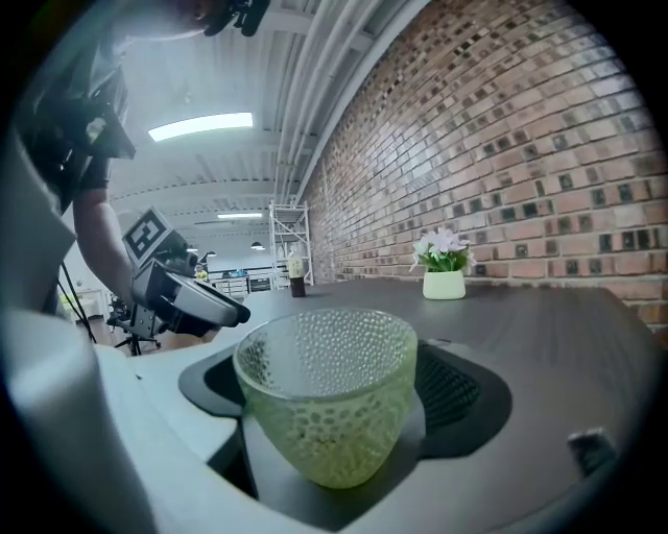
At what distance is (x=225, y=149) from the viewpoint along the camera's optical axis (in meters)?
1.685

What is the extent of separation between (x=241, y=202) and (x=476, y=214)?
5.042 meters

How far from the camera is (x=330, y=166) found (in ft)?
5.276

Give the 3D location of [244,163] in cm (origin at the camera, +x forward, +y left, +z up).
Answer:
(251.1, 174.4, 196.6)

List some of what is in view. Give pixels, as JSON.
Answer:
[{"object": "cup", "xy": [324, 391]}]

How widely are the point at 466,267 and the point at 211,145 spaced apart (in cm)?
301.3

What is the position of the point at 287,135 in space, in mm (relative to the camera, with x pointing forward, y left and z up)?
(1781, 651, 1800)

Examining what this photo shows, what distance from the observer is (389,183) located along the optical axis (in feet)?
2.783

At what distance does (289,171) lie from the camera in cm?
245.8

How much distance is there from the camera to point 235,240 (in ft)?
14.775

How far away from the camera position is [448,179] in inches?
20.70

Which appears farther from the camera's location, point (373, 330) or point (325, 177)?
point (325, 177)

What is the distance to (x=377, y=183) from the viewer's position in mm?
947

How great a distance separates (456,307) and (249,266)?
5.396m

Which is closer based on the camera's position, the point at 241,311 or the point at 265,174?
the point at 241,311

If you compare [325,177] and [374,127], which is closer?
[374,127]

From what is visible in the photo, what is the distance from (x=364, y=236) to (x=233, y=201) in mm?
4344

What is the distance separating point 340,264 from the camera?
159.5 cm
